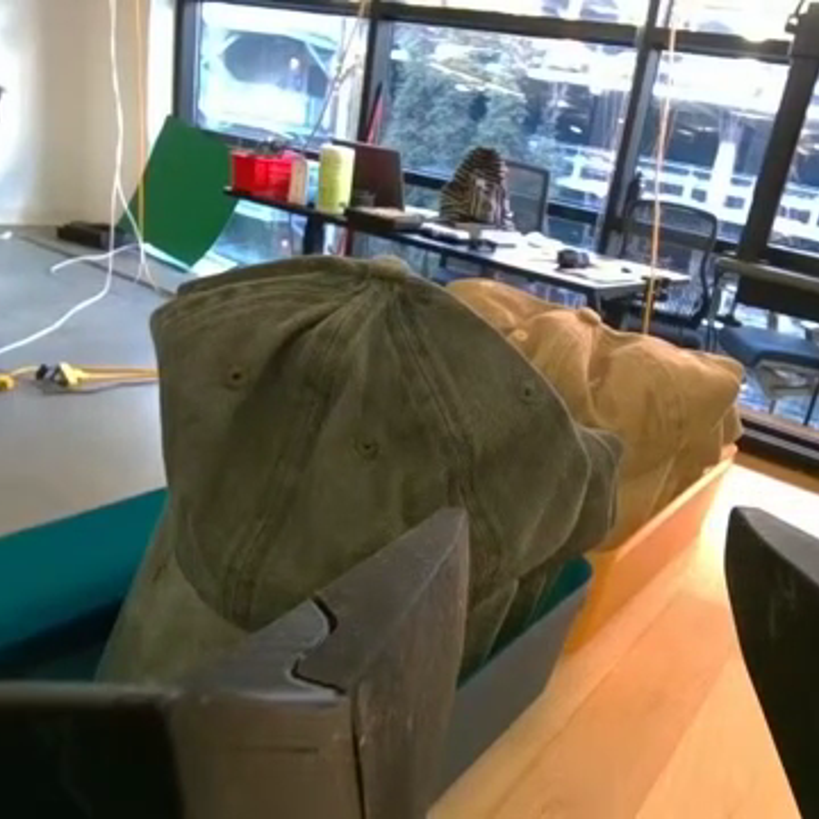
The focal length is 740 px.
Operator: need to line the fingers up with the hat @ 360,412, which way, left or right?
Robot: Left
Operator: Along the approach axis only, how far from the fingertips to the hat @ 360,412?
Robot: 148 mm
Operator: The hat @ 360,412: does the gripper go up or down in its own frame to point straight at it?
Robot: Down
